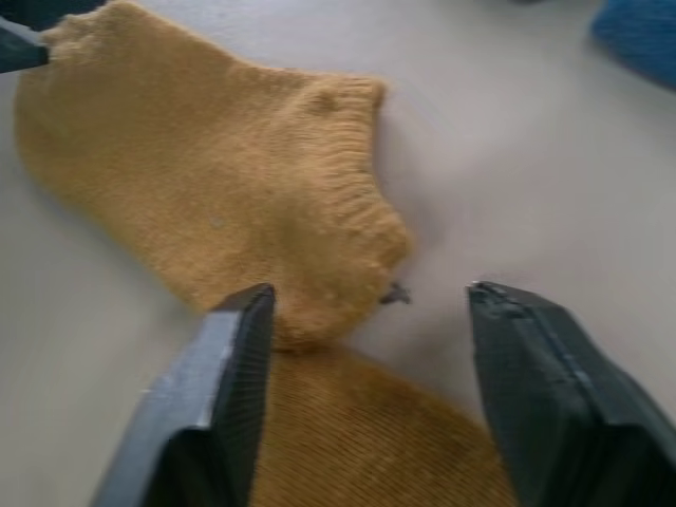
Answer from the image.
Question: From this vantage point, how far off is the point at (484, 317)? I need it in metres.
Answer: 0.093

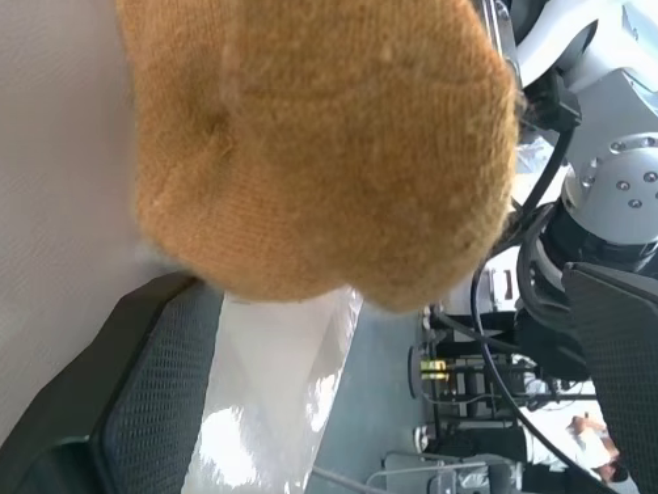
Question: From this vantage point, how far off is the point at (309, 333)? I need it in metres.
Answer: 0.164

